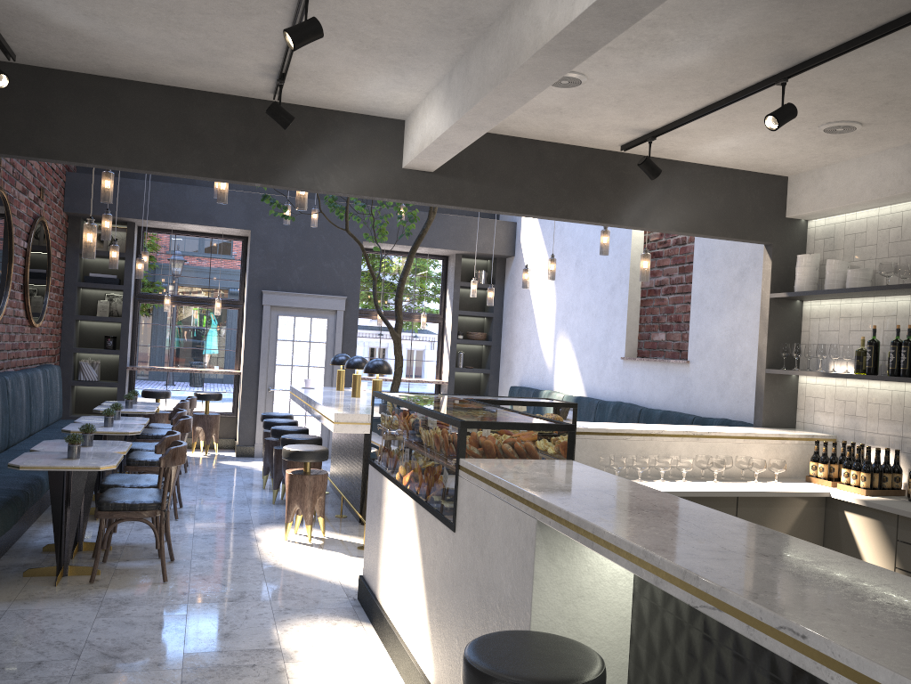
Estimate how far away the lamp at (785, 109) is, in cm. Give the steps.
Opposite edges: (786, 81), (765, 126)
Physical size ≈ 23.6 cm
Size in the image = sqrt((786 - 765)^2 + (126 - 81)^2) = 50 px
Focal length ≈ 790 px
Depth = focal length * physical size / size in the image = 790 * 23.6 / 50 = 372.9 cm
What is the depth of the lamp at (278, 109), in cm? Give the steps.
Opposite edges: (278, 85), (291, 123)
Physical size ≈ 21.4 cm
Size in the image = sqrt((291 - 278)^2 + (123 - 85)^2) = 40 px
Depth = focal length * physical size / size in the image = 790 * 21.4 / 40 = 422.6 cm
